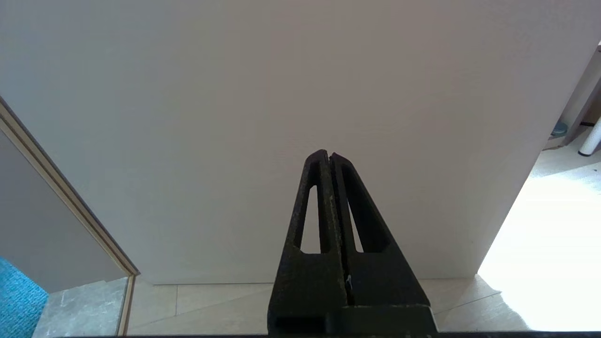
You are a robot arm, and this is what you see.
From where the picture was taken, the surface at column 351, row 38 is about 438 millimeters away.
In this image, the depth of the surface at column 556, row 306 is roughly 778 millimeters.
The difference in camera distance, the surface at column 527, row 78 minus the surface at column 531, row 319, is -291 millimeters.
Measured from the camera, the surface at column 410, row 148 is 563 millimeters away.
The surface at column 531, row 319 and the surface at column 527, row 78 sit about 633 millimeters from each other.
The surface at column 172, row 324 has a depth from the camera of 832 millimeters.
